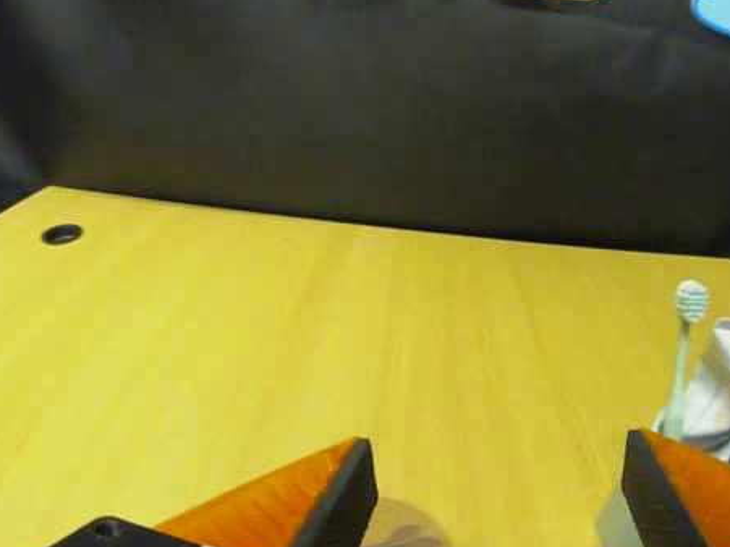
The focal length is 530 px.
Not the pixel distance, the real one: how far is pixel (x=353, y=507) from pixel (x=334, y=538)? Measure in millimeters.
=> 17 mm
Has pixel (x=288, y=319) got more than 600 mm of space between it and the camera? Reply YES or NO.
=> NO
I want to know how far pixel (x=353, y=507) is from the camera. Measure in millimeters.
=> 127 mm
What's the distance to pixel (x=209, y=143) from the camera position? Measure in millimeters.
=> 598 mm
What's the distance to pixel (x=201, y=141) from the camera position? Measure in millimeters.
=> 598 mm
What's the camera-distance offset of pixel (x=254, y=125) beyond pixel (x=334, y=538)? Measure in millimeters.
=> 470 mm
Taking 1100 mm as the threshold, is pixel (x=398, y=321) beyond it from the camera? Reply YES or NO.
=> NO
